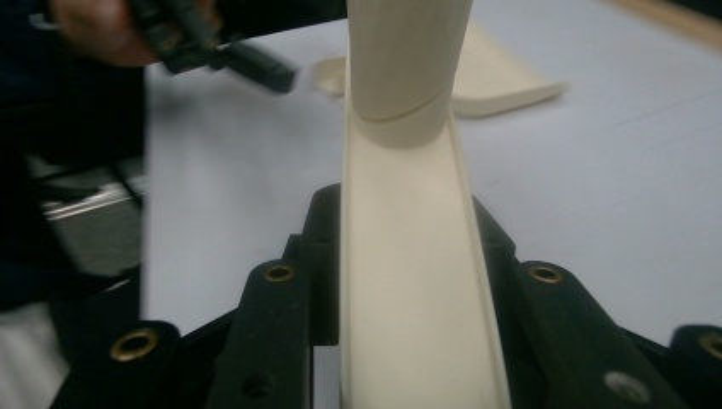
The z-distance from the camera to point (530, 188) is 24 centimetres.
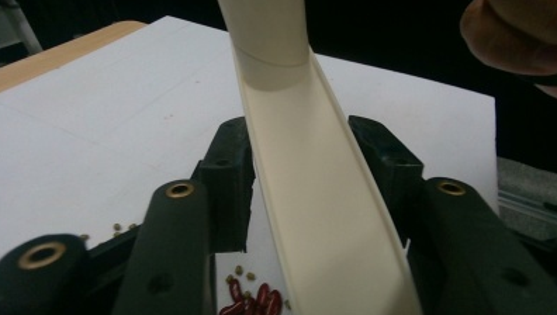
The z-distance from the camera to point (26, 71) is 40 centimetres.
